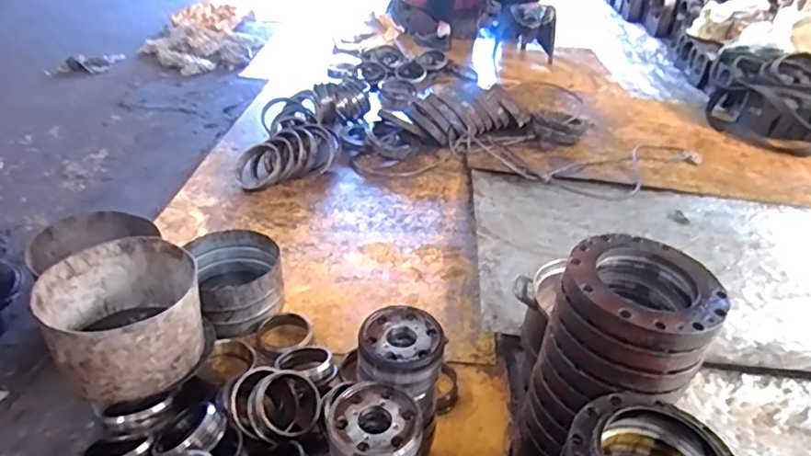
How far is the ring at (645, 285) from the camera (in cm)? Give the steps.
Edge pixels: (568, 256), (720, 328)
True size ≈ 22.2 cm
Apparent size = √((720 − 568)² + (328 − 256)²) = 168 px
Focal length ≈ 580 px
Distance from the camera = focal length × true size / apparent size = 580 × 22.2 / 168 = 76.6 cm
